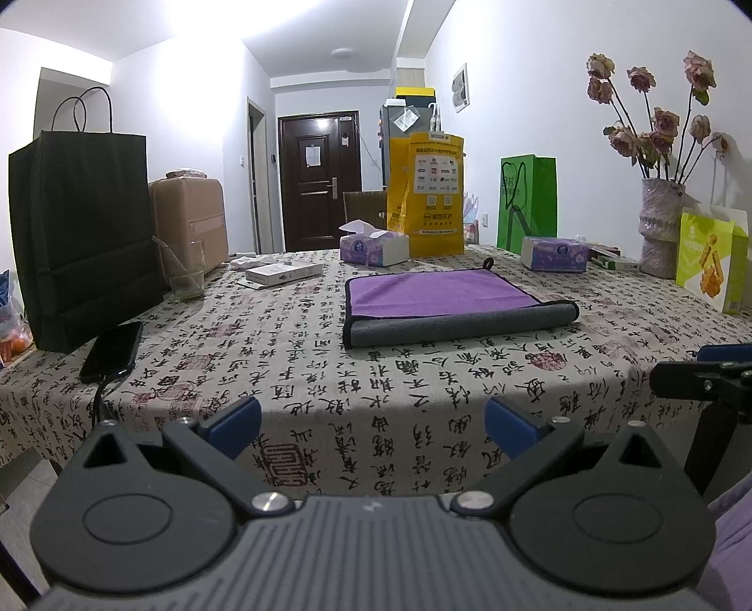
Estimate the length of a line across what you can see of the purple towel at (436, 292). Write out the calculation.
Real span ≈ 28.3 cm
Edges: (349, 297), (520, 289)
Apparent span = √((520 − 349)² + (297 − 289)²) = 171 px
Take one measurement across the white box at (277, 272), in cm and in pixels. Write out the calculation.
Real span ≈ 15.3 cm
Edges: (248, 280), (320, 263)
Apparent span = √((320 − 248)² + (280 − 263)²) = 74 px
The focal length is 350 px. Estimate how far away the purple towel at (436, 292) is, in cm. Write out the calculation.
Distance = focal length × real span ÷ apparent span = 350 × 28.3 ÷ 171 = 57.9 cm
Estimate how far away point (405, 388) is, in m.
0.301
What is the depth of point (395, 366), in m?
0.340
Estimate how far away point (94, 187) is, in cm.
38.3
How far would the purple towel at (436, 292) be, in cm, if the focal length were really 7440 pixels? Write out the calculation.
Distance = focal length × real span ÷ apparent span = 7440 × 28.3 ÷ 171 = 1231.3 cm
